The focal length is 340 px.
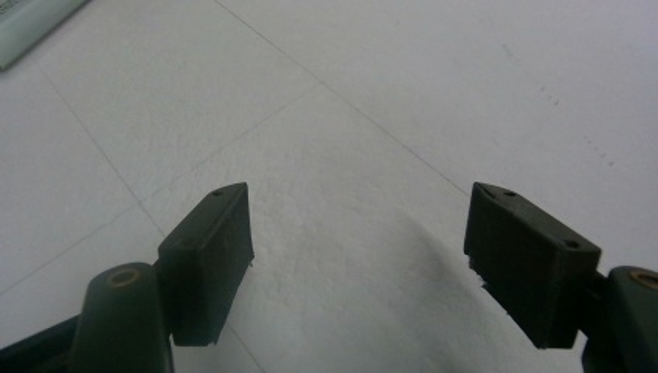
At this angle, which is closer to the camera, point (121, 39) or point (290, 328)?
point (290, 328)

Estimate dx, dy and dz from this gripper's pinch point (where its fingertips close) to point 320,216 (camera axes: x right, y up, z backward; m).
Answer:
(-0.012, -0.005, -0.017)

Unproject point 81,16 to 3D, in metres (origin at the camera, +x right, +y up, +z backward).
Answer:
(-0.133, 0.091, -0.180)

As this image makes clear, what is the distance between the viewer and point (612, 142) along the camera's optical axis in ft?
0.495

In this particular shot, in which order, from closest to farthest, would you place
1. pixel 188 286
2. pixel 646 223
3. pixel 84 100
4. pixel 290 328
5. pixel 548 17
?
pixel 188 286 < pixel 290 328 < pixel 646 223 < pixel 84 100 < pixel 548 17

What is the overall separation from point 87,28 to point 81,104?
0.054m

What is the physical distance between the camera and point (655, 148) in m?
0.150

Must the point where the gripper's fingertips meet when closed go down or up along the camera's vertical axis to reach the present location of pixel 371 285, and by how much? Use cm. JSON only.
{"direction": "down", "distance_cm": 2.8}

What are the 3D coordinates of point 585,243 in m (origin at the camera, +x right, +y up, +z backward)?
(0.051, -0.011, -0.066)

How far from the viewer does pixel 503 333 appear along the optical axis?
0.111m

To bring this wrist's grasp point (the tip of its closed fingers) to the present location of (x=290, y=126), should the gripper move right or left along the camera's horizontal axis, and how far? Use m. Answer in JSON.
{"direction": "left", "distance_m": 0.025}

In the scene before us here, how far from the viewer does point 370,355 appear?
0.351 ft

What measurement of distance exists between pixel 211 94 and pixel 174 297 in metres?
0.114

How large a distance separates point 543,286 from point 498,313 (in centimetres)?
5.2

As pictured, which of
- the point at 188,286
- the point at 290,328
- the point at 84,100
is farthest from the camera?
the point at 84,100

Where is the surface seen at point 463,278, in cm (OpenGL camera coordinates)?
(4.8, -3.3, -11.9)

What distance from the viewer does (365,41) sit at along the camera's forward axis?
0.582ft

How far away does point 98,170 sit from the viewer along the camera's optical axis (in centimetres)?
13.6

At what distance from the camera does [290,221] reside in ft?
0.420

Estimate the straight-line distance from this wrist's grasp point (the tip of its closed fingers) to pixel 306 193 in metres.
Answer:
0.028

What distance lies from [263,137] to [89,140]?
7.4 centimetres

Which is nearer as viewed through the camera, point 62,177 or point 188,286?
point 188,286

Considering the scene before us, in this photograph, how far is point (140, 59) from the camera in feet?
0.545

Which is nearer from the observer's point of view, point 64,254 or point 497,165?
point 64,254

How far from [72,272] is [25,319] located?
1.8cm

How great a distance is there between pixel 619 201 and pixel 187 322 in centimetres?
16.4

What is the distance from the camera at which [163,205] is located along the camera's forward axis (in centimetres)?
13.0
